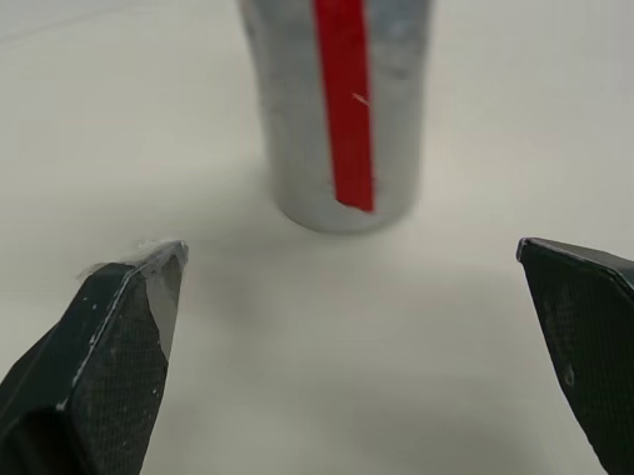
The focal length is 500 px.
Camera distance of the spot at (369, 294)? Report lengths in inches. 5.2 inches
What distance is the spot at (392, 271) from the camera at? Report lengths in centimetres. 13.6 centimetres
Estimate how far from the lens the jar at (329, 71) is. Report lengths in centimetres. 11.1 centimetres
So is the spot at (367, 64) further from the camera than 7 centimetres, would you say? yes
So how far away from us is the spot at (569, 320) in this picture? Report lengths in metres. 0.083 metres
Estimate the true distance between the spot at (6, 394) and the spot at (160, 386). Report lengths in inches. 1.1 inches
